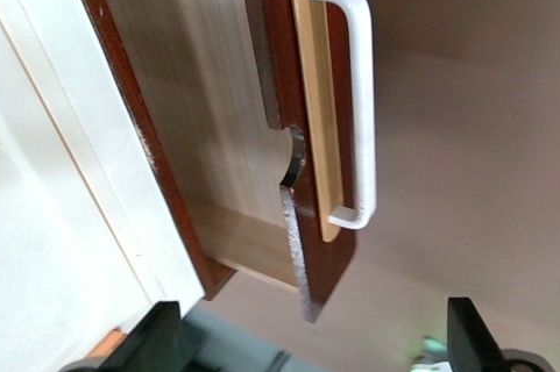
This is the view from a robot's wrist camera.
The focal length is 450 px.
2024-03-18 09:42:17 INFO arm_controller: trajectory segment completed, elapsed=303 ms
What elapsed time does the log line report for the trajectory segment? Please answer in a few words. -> 303 ms
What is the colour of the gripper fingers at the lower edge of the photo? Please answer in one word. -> Black
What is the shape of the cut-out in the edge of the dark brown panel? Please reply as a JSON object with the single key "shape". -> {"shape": "curved notch"}
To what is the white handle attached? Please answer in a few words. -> A pale wooden strip
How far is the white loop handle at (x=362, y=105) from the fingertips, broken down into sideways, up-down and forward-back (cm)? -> right: 2.3, up: 5.5 and forward: 11.3
